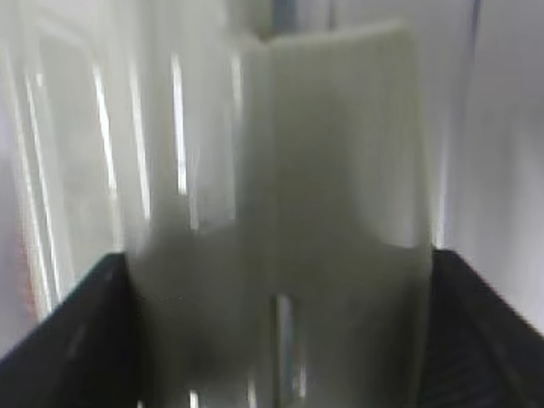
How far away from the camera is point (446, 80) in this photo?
16.3cm

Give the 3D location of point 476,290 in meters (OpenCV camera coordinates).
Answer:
(0.027, 0.012, 0.101)

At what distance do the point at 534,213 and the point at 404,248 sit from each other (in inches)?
2.74

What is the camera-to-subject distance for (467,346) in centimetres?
9.1

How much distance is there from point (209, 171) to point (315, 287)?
0.062ft

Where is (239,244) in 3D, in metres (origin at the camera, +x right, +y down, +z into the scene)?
(-0.004, 0.005, 0.088)

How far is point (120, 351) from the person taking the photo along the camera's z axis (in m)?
0.103

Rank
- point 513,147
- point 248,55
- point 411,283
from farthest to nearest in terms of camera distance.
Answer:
point 513,147 → point 411,283 → point 248,55

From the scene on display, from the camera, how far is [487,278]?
172mm

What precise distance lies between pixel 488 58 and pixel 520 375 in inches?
3.41

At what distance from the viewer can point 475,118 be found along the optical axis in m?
0.161

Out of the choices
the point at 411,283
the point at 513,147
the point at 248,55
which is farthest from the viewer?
the point at 513,147

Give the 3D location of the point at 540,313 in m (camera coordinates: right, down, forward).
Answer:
(0.057, 0.023, 0.160)

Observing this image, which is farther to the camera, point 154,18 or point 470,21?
point 470,21

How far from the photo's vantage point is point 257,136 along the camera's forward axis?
0.081m

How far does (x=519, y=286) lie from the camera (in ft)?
0.537

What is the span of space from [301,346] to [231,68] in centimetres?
3.6

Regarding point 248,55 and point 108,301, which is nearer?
point 248,55

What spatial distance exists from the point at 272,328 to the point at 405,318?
19 mm

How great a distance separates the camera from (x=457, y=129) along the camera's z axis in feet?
0.546

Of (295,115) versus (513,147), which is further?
(513,147)

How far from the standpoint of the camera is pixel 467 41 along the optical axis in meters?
0.156

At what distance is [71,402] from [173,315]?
0.86 inches
